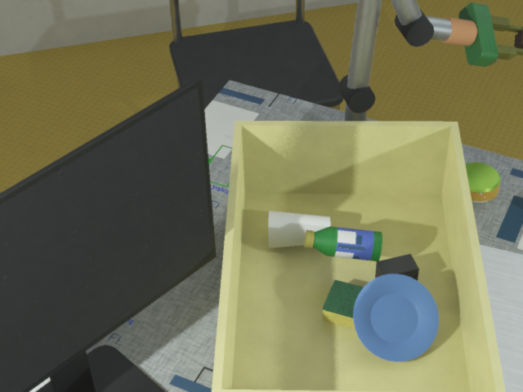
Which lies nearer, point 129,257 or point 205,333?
point 129,257

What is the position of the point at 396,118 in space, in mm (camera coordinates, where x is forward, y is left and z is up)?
(3382, -465, 266)

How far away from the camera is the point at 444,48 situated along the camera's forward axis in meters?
3.681

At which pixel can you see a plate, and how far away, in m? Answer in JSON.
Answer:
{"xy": [395, 318], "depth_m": 1.599}

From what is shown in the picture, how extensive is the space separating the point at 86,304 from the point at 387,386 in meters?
0.496

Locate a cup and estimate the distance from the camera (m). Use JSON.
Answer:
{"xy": [292, 228], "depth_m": 1.731}

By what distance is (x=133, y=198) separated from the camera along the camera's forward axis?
1350 millimetres

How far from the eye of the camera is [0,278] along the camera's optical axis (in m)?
1.236

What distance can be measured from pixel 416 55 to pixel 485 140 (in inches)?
20.66

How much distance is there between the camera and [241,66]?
2.843 metres

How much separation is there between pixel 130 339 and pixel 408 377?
18.07 inches

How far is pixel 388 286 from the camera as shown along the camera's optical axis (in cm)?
160.3

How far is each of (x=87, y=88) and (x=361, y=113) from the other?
1.858 metres

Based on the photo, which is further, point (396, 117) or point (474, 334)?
point (396, 117)

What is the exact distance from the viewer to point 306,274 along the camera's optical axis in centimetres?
172.5

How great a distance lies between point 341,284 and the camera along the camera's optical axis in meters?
1.662

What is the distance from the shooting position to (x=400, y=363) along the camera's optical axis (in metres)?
1.580

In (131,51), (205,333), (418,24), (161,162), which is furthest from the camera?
(131,51)

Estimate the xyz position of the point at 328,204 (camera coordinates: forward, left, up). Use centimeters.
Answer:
(185.4, -12.6, -1.6)
